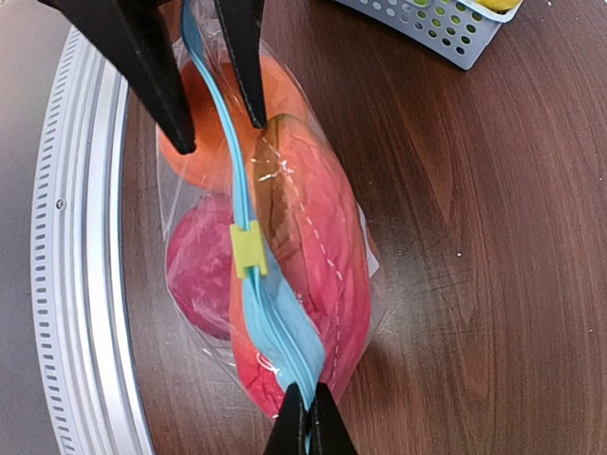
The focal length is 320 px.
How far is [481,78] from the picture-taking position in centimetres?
25.4

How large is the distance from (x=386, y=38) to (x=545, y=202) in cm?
21.1

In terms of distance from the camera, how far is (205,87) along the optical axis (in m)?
0.101

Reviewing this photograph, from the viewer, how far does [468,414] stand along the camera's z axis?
20.2 centimetres

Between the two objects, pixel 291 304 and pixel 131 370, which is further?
pixel 131 370

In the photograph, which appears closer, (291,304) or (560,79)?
(291,304)

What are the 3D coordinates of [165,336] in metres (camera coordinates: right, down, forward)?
(-0.113, 0.089, 0.229)

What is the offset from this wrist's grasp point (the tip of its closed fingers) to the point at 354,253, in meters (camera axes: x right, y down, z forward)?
(0.014, -0.045, 0.013)

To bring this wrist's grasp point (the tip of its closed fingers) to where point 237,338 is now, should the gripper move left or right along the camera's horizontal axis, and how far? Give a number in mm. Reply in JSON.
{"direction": "left", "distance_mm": 24}

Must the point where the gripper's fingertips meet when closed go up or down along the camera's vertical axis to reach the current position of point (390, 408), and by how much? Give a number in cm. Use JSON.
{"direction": "down", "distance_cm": 8.2}

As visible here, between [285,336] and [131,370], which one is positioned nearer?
[285,336]

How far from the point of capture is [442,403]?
206mm

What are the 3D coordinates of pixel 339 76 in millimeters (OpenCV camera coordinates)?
(27, -131, 261)

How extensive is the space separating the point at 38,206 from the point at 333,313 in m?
0.342

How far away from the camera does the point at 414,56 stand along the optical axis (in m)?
0.261

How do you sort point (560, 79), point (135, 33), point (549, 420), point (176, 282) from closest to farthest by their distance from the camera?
point (135, 33) < point (176, 282) < point (549, 420) < point (560, 79)

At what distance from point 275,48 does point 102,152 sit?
19.4cm

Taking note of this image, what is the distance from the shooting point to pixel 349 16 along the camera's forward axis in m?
0.275

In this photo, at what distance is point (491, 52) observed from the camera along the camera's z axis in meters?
0.259

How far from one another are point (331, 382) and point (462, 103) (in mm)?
257

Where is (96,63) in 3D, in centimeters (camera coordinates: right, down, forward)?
(-24.8, -18.9, 28.8)

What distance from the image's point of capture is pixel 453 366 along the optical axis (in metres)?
0.211

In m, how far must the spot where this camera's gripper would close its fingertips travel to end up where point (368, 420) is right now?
0.154

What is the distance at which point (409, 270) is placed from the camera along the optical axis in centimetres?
22.7

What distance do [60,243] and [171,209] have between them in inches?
5.24

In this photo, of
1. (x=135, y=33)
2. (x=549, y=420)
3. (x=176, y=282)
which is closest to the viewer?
(x=135, y=33)

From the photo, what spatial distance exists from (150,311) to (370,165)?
21.1 centimetres
